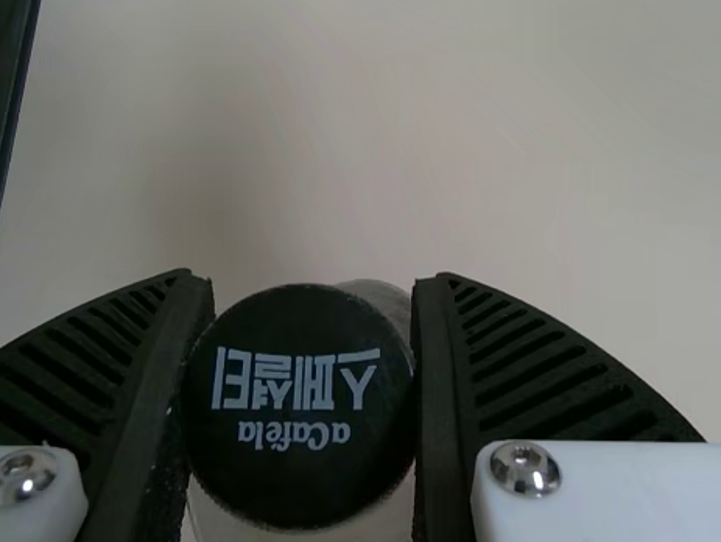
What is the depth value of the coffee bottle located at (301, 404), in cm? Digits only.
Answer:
9.4
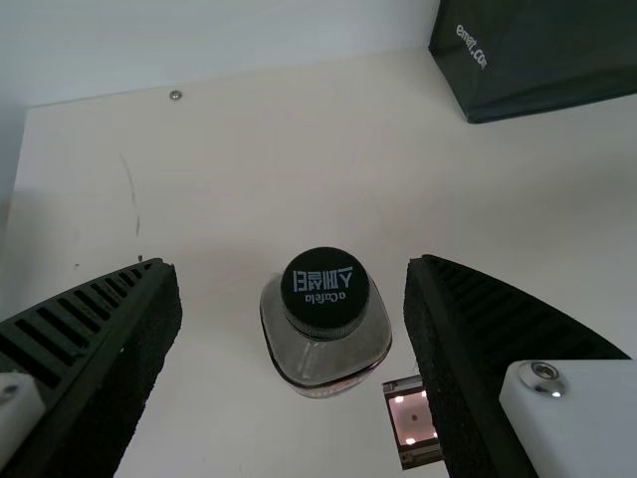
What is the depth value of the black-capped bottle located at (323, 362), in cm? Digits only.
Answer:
18.2
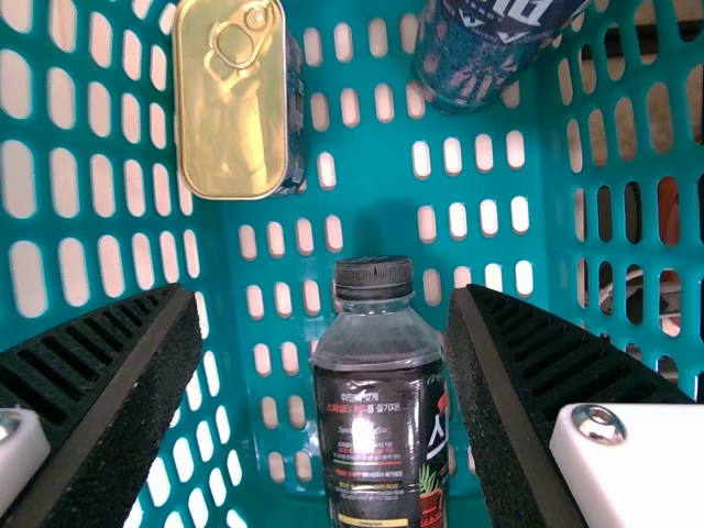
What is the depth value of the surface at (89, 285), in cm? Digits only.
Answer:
16.7
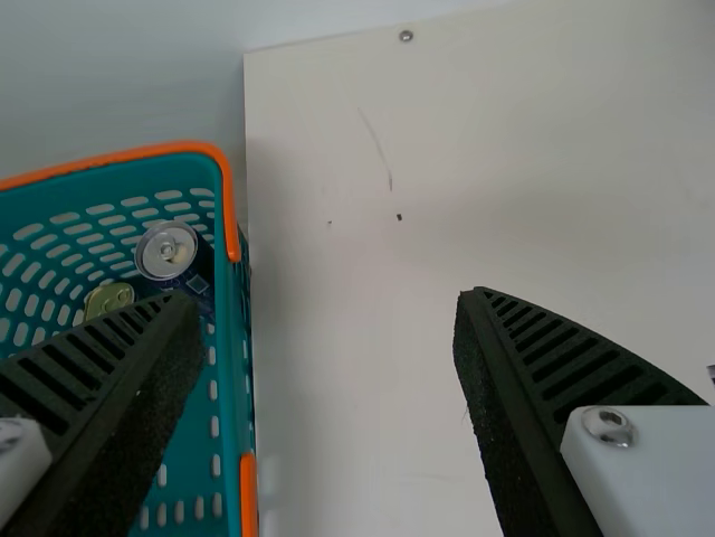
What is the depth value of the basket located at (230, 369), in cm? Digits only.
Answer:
26.4
